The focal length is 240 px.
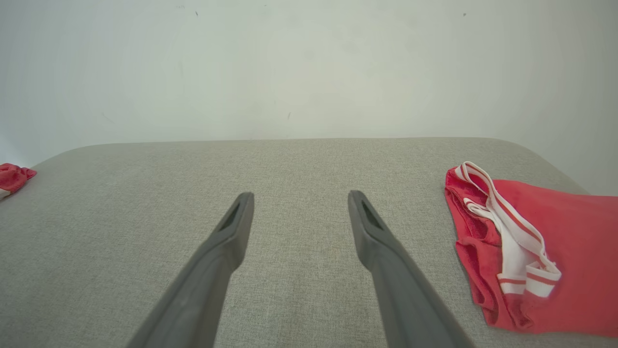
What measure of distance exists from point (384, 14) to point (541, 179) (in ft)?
1.373

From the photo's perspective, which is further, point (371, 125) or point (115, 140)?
point (115, 140)

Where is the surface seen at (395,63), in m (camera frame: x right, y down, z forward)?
(0.190, -0.289, 0.519)

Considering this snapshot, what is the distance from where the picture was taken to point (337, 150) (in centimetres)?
41.4

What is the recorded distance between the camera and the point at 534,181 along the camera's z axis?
31.2 centimetres

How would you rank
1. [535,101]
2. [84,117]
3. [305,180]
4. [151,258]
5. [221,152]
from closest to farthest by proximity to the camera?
[151,258]
[305,180]
[221,152]
[535,101]
[84,117]

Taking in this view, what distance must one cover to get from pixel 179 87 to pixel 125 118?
0.230 metres

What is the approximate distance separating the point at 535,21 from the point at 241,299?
2.332 ft

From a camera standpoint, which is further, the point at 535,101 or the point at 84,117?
the point at 84,117

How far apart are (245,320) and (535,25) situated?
2.350 ft

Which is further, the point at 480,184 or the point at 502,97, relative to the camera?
the point at 502,97

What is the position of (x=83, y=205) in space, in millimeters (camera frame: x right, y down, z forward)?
(-322, 19, 320)

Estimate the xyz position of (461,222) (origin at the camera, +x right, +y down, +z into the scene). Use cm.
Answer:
(15.8, 3.1, 24.1)

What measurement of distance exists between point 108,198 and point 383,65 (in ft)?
1.899

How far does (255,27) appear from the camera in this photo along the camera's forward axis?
1.697 ft

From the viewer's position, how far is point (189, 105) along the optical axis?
64.2cm

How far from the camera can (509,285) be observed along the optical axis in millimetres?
180

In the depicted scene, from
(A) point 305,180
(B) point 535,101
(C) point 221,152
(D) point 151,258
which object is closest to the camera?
(D) point 151,258

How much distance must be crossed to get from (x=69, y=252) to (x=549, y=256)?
0.477 metres

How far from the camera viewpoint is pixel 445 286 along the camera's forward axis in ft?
0.649

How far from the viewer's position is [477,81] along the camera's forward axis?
51.4 cm

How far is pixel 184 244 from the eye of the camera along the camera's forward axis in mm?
252

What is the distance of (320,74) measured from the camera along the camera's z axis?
0.554 meters
